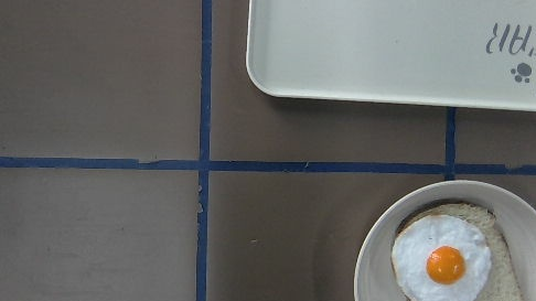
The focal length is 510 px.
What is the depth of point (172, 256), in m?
0.506
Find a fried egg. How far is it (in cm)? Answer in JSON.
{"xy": [440, 251], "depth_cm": 47.3}
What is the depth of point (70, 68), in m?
0.503
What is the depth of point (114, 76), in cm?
50.3
